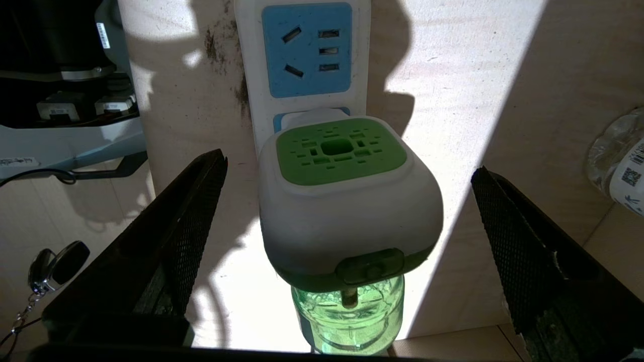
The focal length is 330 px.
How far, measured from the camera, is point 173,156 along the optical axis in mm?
174

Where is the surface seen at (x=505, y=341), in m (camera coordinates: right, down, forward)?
(0.190, 0.166, 0.331)

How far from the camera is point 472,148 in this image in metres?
0.21

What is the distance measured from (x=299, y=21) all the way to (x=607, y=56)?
0.19m

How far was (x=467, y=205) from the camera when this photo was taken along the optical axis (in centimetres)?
23.4

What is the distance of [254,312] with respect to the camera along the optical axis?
0.834 ft

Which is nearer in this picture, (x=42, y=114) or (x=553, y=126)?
(x=553, y=126)

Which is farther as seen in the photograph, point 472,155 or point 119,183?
point 119,183

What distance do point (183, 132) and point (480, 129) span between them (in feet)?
0.56

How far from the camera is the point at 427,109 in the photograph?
0.18 m

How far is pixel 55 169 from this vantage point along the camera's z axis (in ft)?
2.02

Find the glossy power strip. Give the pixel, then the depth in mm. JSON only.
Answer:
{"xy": [304, 51], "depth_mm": 127}

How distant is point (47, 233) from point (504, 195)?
4.365 feet

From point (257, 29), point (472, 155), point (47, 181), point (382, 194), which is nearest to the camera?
point (382, 194)

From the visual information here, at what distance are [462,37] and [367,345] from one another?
0.15 meters

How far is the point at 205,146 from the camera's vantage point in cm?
17.2

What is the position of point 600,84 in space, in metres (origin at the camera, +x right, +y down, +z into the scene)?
(0.174, -0.060, 0.200)

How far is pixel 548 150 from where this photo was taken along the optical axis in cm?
22.1
